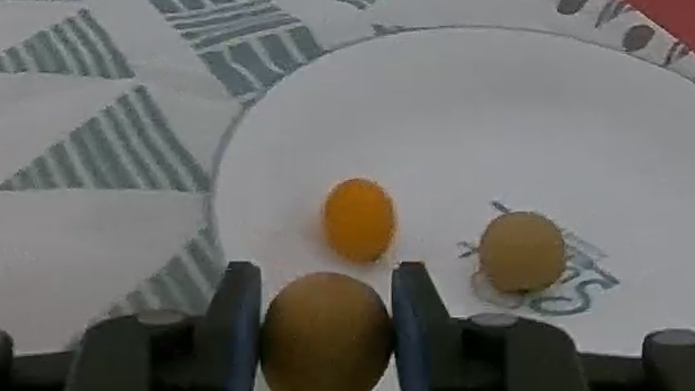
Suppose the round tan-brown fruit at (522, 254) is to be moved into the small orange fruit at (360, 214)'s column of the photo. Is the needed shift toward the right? no
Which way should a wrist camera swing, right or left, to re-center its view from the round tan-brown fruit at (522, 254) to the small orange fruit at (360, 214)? left
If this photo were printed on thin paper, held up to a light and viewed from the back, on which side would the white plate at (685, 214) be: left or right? left
